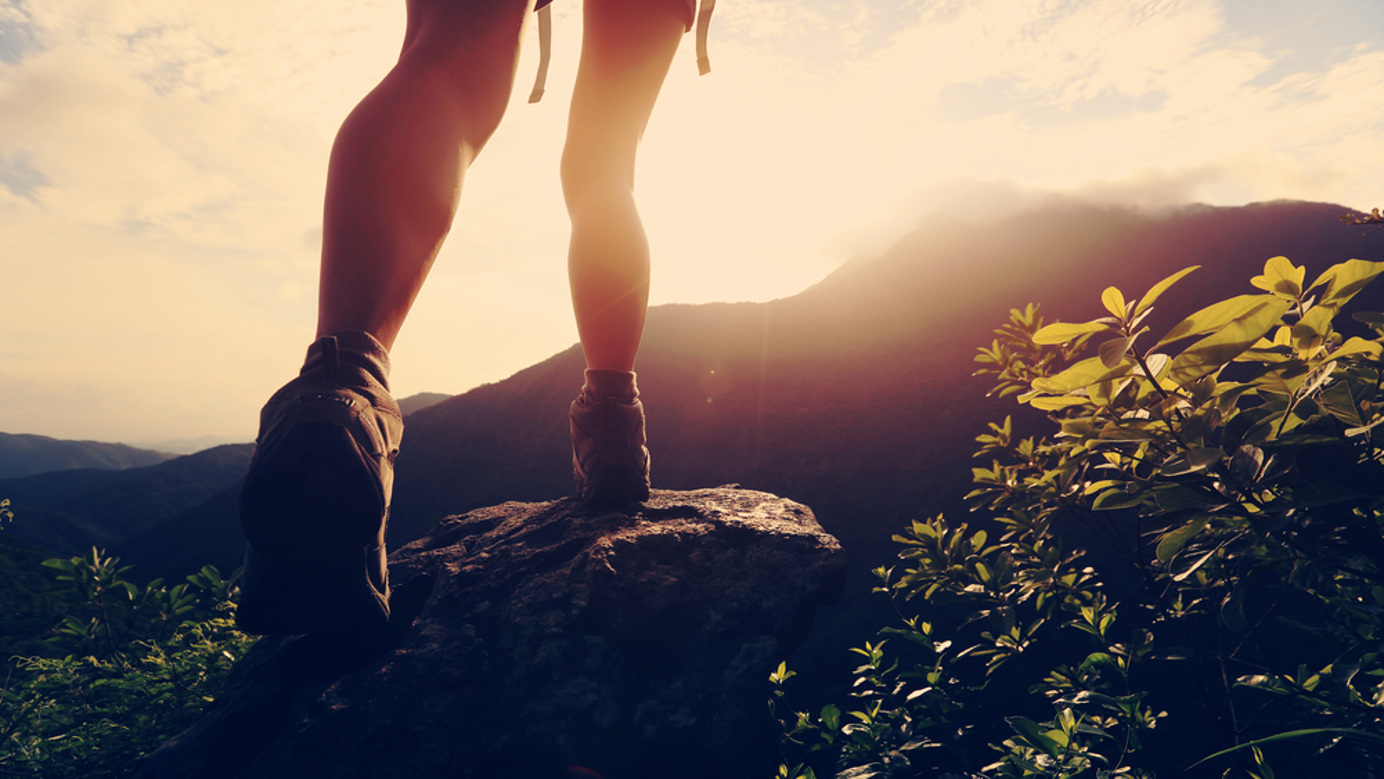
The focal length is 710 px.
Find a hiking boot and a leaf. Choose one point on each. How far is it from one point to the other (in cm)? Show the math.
Hiking boot: at (321, 496), depth ≈ 49.6 cm
Leaf: at (1226, 342), depth ≈ 46.9 cm
Gap in the image plane ≈ 62.2 cm
Depth gap = 49.6 - 46.9 = 2.7 cm
Straight-line distance = sqrt(gap in the image plane^2 + depth gap^2) = sqrt(62.2^2 + 2.7^2) = 62.3 cm
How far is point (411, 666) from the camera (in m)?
0.65
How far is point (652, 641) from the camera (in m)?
0.69
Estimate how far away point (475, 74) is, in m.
0.65
